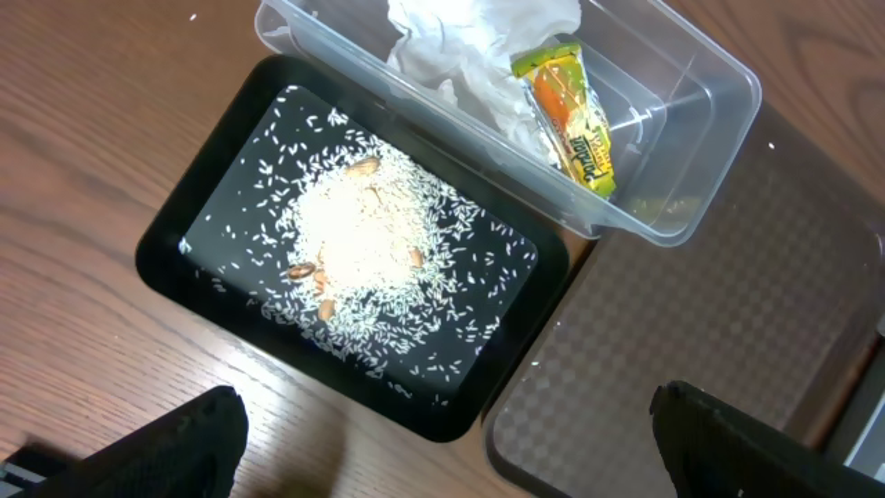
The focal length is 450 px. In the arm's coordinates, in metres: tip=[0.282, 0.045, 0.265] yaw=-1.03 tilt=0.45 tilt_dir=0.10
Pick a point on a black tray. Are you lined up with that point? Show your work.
Black tray: pixel (188, 277)
Going straight down, the gripper lands at: (376, 273)
Error right in the image ~ -0.139 m
Error up in the image ~ -0.003 m
Image right, in the arm's axes = (cos(yaw), sin(yaw)) = (cos(-1.03), sin(-1.03)) = (0.515, -0.857)
Image up, in the arm's axes = (-sin(yaw), cos(yaw)) = (0.857, 0.515)
Move = error right * image right + error up * image up = -0.139 * (0.515, -0.857) + (-0.003) * (0.857, 0.515) = (-0.074, 0.118) m
New position = tip + move = (0.282, 0.045) + (-0.074, 0.118) = (0.208, 0.163) m
Distance to move = sqrt((-0.074)**2 + 0.118**2) = 0.139 m
Lined up (within 0.02 m)? 0.139 >= 0.02, so no
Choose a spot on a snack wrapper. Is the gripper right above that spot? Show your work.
Snack wrapper: pixel (548, 69)
Going straight down, the gripper lands at: (376, 273)
Error right in the image ~ 0.122 m
Error up in the image ~ 0.153 m
Image right, in the arm's axes = (cos(yaw), sin(yaw)) = (cos(-1.03), sin(-1.03)) = (0.515, -0.857)
Image up, in the arm's axes = (-sin(yaw), cos(yaw)) = (0.857, 0.515)
Move = error right * image right + error up * image up = 0.122 * (0.515, -0.857) + 0.153 * (0.857, 0.515) = (0.194, -0.026) m
New position = tip + move = (0.282, 0.045) + (0.194, -0.026) = (0.476, 0.019) m
Distance to move = sqrt(0.194**2 + (-0.026)**2) = 0.196 m
Lined up (within 0.02 m)? 0.196 >= 0.02, so no
